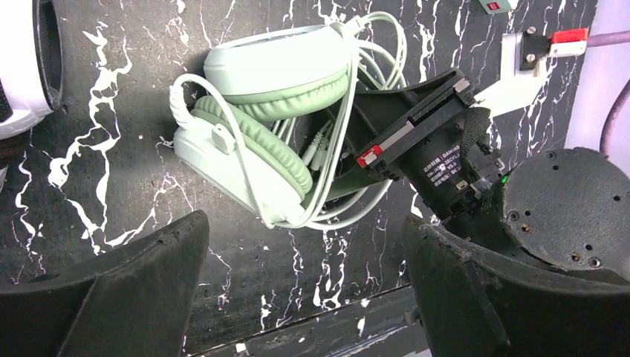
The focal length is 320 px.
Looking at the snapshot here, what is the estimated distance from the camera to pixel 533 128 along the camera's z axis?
0.522 m

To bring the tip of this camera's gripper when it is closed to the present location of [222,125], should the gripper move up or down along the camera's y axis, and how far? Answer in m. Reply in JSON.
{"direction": "up", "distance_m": 0.050}

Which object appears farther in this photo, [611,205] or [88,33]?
[88,33]

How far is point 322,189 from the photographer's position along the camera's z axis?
0.246 m

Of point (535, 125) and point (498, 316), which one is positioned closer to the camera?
point (498, 316)

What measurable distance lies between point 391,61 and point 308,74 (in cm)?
15.5

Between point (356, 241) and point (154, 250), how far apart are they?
0.994 feet

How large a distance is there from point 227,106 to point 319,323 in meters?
0.298

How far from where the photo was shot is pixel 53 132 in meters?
0.215

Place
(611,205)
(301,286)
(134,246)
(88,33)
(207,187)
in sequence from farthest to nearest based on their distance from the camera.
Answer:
(301,286), (207,187), (88,33), (611,205), (134,246)

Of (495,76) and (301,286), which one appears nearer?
(301,286)

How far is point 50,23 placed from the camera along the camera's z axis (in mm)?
175

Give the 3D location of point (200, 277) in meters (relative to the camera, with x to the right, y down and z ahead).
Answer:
(-0.099, 0.088, 0.292)

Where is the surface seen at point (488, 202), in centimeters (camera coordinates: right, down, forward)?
(10.5, 1.2, 18.6)

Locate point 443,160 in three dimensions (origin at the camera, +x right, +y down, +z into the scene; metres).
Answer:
(0.097, -0.015, 0.231)

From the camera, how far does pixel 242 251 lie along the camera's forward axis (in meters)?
0.307

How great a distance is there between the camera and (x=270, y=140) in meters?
0.193

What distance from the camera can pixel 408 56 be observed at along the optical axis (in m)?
0.355

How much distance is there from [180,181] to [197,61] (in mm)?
96

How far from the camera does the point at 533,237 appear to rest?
5.79 inches

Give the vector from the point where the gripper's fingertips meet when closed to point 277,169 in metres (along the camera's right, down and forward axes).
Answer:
(-0.017, -0.025, 0.046)

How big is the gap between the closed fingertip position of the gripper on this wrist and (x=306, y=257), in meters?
0.208

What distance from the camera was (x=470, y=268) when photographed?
87mm

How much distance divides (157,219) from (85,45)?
0.441ft

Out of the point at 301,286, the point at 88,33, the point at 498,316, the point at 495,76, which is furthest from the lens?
the point at 495,76

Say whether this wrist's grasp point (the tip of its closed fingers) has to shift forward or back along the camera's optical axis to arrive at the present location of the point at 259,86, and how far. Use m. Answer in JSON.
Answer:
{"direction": "forward", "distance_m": 0.041}

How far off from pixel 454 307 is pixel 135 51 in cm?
25.1
